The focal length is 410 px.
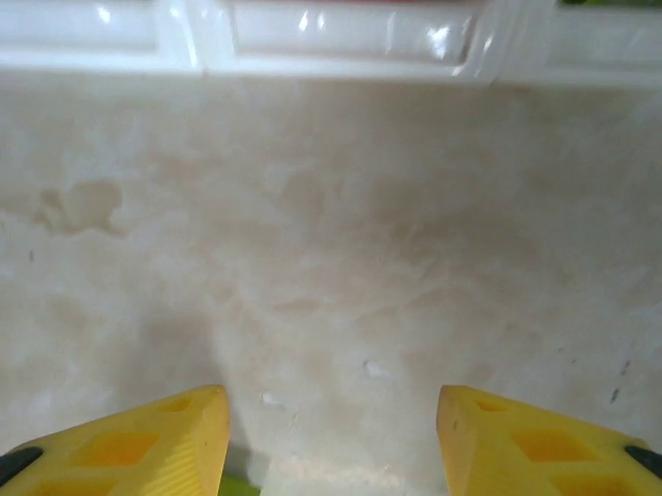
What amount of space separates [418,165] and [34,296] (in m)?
0.195

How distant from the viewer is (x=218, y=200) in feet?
0.638

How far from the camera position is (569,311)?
19.2cm

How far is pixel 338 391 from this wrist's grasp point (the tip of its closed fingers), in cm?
10.4

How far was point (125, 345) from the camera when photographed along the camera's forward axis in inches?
7.64

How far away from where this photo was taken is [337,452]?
19.2 cm

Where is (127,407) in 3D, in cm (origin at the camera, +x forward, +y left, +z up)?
(19.3, 9.8, -7.5)

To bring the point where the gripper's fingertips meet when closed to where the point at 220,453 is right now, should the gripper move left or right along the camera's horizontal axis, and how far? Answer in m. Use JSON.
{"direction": "left", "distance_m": 0.024}

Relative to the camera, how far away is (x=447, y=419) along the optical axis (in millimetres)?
88

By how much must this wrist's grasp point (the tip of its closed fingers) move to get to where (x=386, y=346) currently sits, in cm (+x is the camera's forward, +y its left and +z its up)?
(9.9, -2.5, -0.9)

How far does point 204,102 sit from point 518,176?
155 millimetres

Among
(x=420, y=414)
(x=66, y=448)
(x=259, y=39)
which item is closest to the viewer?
(x=66, y=448)

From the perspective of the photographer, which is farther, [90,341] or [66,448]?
[90,341]

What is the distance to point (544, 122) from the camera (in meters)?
0.193

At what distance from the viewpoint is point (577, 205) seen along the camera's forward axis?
0.632 ft

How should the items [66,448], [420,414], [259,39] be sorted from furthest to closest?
[420,414] → [259,39] → [66,448]

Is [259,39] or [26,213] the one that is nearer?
[259,39]

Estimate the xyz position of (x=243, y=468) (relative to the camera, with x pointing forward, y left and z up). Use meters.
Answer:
(0.193, 0.042, -0.103)

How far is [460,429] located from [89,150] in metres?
0.202

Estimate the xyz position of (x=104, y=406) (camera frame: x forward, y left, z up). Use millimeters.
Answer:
(194, 109, -74)

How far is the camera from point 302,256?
0.635 ft

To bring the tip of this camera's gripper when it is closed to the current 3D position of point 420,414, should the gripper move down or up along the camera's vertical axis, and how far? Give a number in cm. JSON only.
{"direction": "down", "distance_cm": 4.2}

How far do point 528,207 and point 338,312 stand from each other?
103mm

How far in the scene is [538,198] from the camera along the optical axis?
0.633 feet

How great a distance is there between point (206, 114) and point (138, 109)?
34 millimetres

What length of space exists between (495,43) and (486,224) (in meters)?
0.078

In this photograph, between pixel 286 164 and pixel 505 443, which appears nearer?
pixel 505 443
